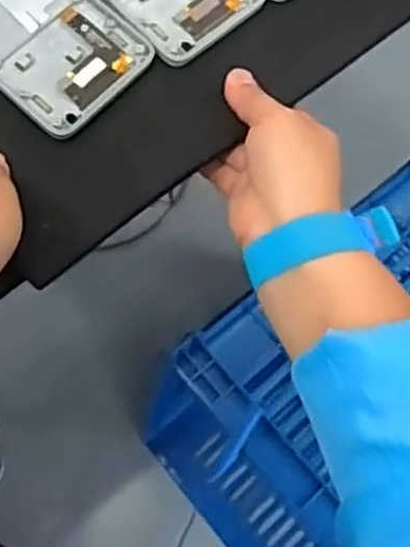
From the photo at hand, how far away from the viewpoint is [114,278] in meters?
1.25

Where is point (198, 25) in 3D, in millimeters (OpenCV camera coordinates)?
(-3, -145, 437)

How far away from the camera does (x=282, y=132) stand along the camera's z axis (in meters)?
0.39

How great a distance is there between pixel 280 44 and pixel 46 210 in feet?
0.56

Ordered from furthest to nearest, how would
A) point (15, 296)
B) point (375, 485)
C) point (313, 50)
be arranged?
point (15, 296) > point (313, 50) > point (375, 485)

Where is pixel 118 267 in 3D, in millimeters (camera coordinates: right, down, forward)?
(-141, -11, 1245)

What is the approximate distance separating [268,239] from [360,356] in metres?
0.07

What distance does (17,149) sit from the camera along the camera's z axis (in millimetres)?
406

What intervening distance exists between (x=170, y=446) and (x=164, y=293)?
0.29m

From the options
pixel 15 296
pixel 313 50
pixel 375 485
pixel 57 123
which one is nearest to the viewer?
pixel 375 485

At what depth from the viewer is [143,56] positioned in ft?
1.39

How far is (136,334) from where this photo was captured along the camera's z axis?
1296 mm

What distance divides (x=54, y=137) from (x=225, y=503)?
812mm

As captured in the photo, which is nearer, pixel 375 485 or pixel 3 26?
pixel 375 485

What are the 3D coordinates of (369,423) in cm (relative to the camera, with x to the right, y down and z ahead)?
(6.9, 6.2, 35.2)

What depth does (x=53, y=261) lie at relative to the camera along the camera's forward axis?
40.1 centimetres

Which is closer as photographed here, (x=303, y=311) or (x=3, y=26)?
(x=303, y=311)

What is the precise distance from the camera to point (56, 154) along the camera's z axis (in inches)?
16.08

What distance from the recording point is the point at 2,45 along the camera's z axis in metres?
0.41

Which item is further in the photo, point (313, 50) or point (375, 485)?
point (313, 50)

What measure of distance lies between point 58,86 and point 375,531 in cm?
26.2

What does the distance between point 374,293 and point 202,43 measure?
0.17 metres

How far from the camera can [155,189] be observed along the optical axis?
41.3 centimetres
